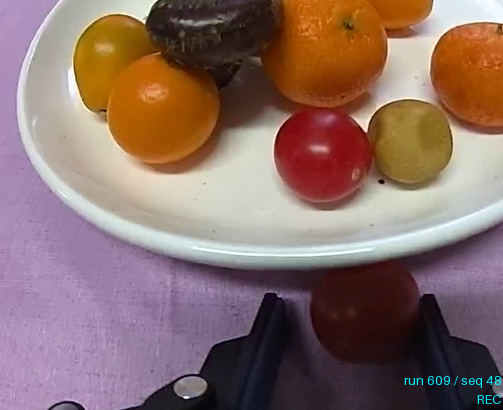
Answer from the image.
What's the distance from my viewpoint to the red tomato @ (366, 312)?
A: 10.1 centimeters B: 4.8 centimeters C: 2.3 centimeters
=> A
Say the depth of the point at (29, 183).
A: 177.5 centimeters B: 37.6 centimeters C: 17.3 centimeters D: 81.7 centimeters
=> C
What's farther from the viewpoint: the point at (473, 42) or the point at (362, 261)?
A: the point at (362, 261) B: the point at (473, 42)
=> B
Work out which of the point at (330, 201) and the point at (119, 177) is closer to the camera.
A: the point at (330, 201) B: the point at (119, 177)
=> A
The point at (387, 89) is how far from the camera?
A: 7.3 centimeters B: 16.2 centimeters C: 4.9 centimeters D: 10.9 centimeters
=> B
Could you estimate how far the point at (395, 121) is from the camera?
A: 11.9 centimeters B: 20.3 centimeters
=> A
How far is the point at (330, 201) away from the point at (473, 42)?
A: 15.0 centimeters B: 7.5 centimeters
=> B
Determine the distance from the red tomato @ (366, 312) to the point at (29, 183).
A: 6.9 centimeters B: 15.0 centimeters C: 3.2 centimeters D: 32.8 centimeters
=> B
